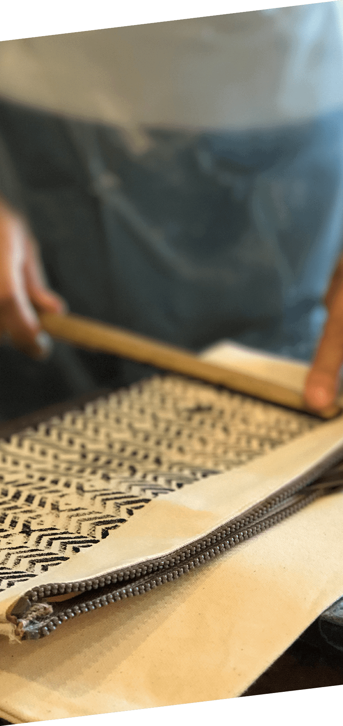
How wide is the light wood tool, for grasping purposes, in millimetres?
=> 21 mm
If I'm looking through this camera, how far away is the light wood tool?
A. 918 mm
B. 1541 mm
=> A.
